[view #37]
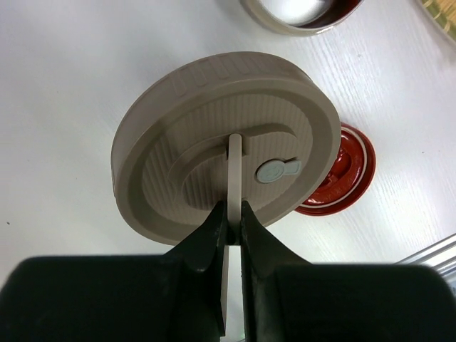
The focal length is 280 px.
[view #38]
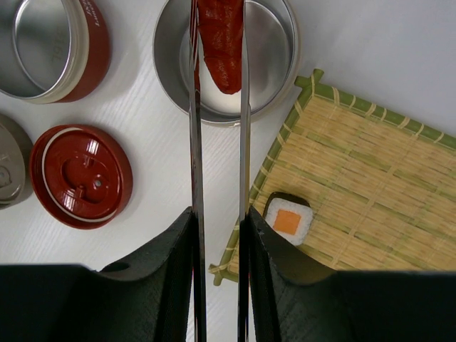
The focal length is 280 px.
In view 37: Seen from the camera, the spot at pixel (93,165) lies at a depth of 31.0 centimeters.
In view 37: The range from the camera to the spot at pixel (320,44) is 27.7 centimeters.
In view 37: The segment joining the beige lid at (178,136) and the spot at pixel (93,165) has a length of 23.9 centimeters.
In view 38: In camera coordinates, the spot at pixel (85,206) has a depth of 31.7 centimeters.
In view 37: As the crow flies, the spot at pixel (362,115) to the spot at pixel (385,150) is 5.7 centimeters.
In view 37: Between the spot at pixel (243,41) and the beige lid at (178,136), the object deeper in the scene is the spot at pixel (243,41).
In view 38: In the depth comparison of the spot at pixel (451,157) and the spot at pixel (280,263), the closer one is the spot at pixel (280,263).
